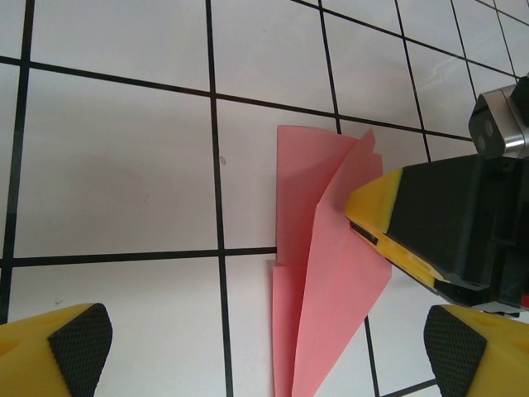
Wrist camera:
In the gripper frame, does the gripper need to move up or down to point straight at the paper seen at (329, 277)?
down
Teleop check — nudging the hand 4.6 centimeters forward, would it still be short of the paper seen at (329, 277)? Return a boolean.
true
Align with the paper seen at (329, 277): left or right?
right
